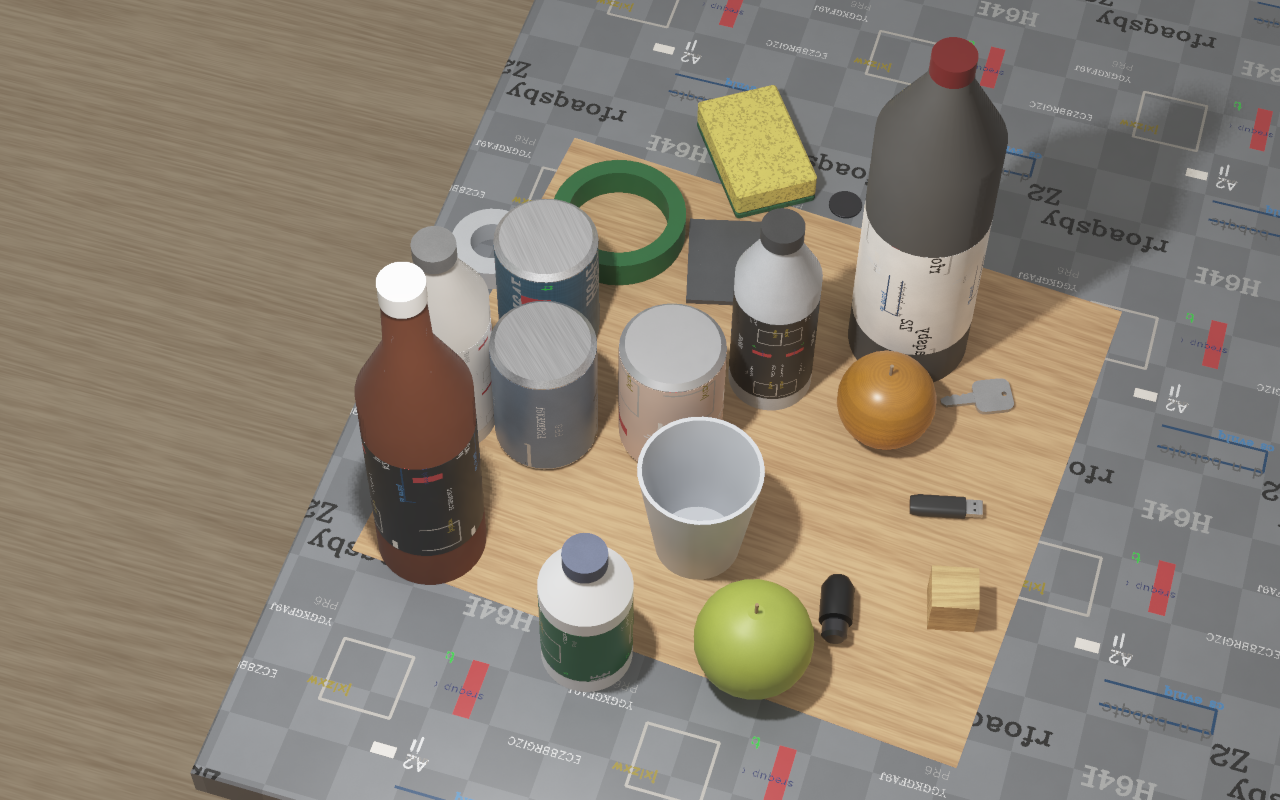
(1) Which is closer to the camera if you compare the spot at (778, 407) and the spot at (367, 318)?
Solution: the spot at (778, 407)
(2) Can you tell me which is farther away, the spot at (223, 110) or the bottle @ (586, 614)?
Solution: the spot at (223, 110)
(3) I'm trying to tell which is farther from the camera, the spot at (987, 23) or the block @ (953, 598).
Solution: the spot at (987, 23)
(4) Can you tell how far the can @ (668, 371) is from the camera, in meters?
Solution: 1.68m
